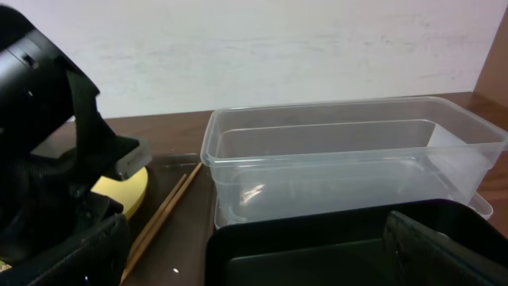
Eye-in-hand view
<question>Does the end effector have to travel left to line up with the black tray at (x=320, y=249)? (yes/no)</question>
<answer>No</answer>
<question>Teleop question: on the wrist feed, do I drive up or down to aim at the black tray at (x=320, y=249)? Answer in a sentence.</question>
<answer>For the fingers to point right at the black tray at (x=320, y=249), the wrist-cam view says move down.</answer>
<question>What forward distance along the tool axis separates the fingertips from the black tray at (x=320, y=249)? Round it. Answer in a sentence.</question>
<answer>The forward offset of the black tray at (x=320, y=249) from the gripper's fingertips along the gripper's axis is 12 cm.</answer>
